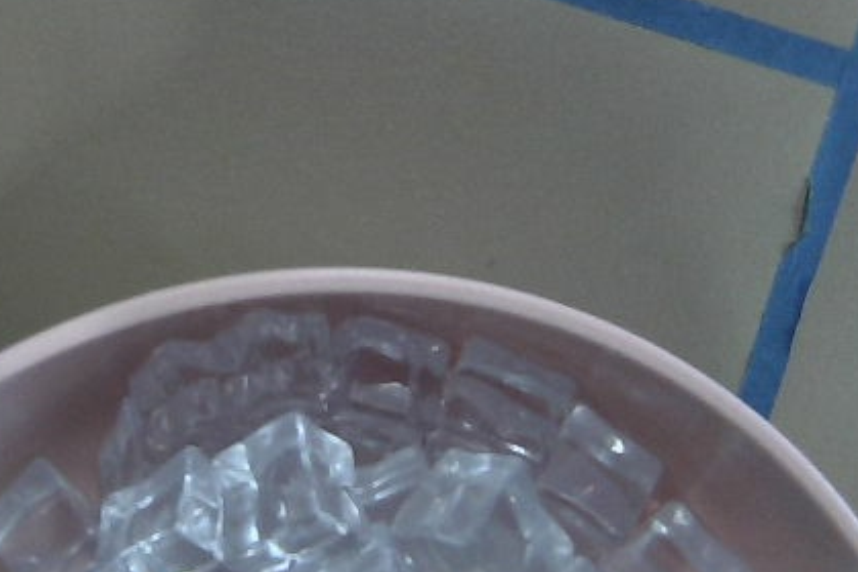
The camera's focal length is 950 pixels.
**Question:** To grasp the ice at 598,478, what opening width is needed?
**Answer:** 2.1 cm

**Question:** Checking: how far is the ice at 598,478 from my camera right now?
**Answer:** 18.5 cm

